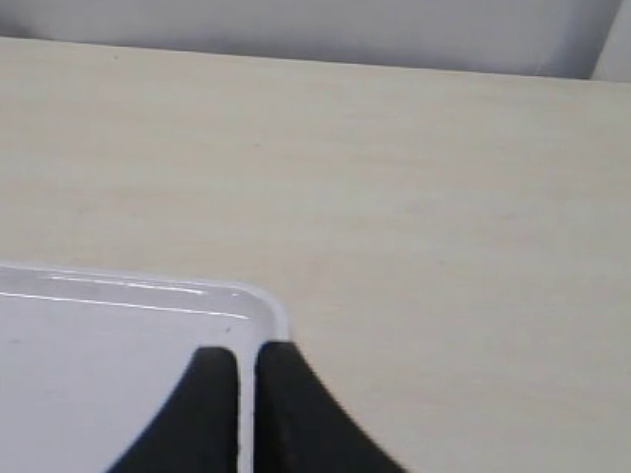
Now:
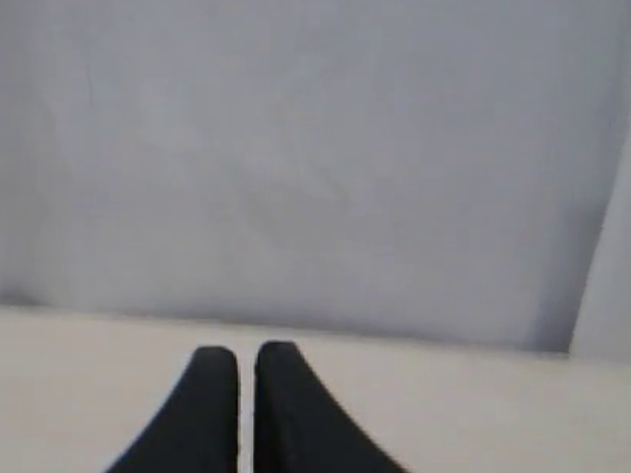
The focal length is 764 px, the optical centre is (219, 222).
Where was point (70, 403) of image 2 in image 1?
[70, 132]
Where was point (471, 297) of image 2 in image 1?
[495, 19]
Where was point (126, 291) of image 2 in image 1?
[123, 20]
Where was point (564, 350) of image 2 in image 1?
[591, 74]
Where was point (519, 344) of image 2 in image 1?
[544, 67]
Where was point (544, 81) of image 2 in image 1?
out of view
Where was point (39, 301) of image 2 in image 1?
[28, 30]
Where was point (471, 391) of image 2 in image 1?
[487, 116]
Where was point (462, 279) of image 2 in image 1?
out of view
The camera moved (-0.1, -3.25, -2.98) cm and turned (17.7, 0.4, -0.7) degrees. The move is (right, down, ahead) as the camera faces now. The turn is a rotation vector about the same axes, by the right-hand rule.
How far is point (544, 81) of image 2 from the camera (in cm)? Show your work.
In image 1: out of view, so can't triangulate
Estimated depth ≈ 67.2 cm
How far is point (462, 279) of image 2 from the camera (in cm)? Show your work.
In image 1: out of view, so can't triangulate
Estimated depth ≈ 74.0 cm
